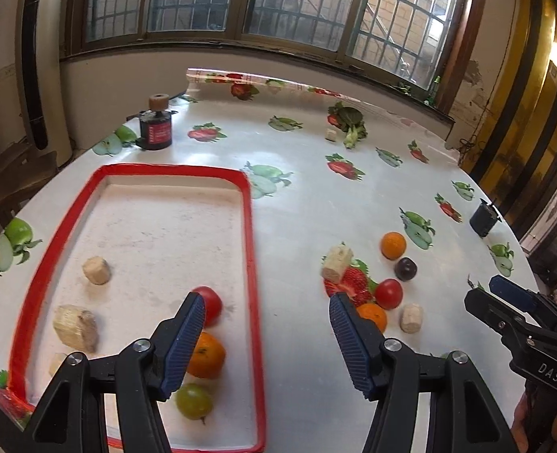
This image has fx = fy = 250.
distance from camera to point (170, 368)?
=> 6.6 centimetres
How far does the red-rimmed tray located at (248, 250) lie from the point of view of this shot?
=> 23.3 centimetres
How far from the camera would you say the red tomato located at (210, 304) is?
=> 17.9 centimetres
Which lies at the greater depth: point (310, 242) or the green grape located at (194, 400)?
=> point (310, 242)
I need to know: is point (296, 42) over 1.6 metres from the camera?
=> no
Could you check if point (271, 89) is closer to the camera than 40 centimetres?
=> no
